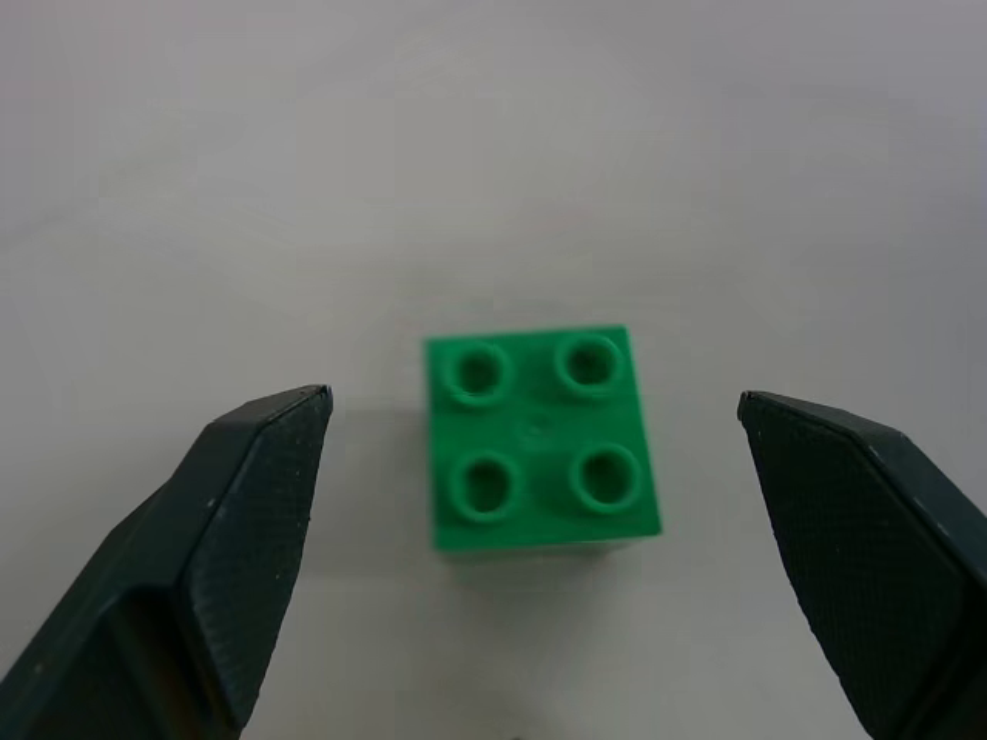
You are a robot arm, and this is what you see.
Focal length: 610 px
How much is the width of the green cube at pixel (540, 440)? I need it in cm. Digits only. 3.5
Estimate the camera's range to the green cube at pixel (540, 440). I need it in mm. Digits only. 99
